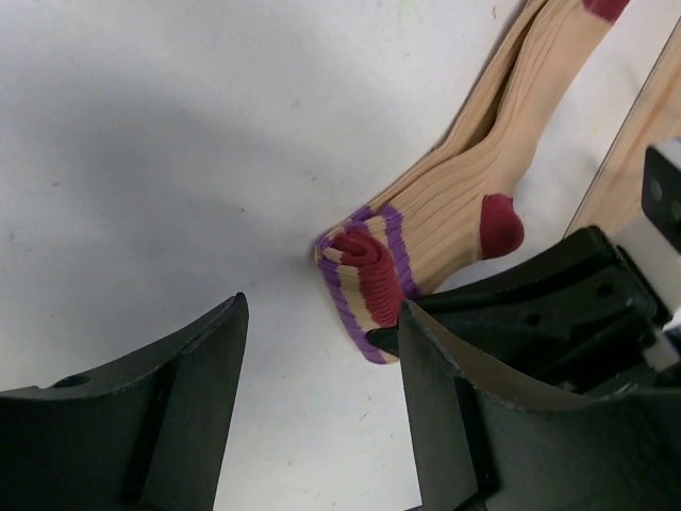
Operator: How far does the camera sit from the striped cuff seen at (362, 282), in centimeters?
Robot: 19.1cm
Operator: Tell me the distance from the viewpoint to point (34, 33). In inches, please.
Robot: 4.5in
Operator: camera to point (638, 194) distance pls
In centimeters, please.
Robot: 33.0cm
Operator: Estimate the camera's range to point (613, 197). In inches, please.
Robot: 13.5in
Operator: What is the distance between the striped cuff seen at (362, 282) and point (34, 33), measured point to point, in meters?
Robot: 0.143m
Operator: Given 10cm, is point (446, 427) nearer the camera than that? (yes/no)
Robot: yes
